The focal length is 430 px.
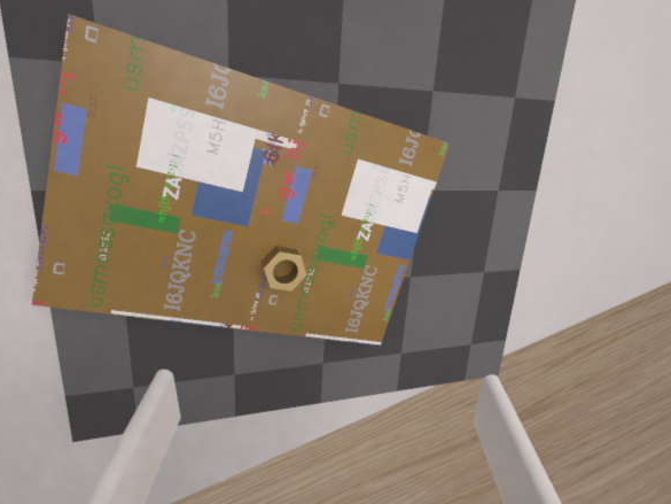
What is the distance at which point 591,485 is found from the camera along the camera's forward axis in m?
1.730

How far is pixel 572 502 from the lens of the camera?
1.728m

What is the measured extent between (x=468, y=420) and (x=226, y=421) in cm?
130.7

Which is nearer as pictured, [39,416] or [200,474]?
[39,416]

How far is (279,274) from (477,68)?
156mm

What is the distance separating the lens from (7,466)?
0.747 feet

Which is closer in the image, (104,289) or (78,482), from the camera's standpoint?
(104,289)

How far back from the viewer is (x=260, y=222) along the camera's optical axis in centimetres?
21.2

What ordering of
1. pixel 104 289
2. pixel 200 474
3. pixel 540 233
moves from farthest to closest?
pixel 540 233
pixel 200 474
pixel 104 289

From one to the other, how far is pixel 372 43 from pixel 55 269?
0.183 metres

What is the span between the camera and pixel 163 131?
0.611 ft

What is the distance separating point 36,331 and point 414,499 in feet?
4.935

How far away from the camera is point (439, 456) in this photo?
4.591 feet

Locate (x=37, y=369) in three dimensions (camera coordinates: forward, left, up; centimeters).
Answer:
(21.7, 15.1, -5.9)

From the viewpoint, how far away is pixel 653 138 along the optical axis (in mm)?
297

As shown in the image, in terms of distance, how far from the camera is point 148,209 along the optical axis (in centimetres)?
19.4

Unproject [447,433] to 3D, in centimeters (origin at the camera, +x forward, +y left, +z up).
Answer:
(137.7, -35.9, -57.9)

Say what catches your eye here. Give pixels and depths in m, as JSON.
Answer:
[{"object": "nut", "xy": [289, 278], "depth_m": 0.220}, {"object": "book", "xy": [221, 195], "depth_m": 0.202}]
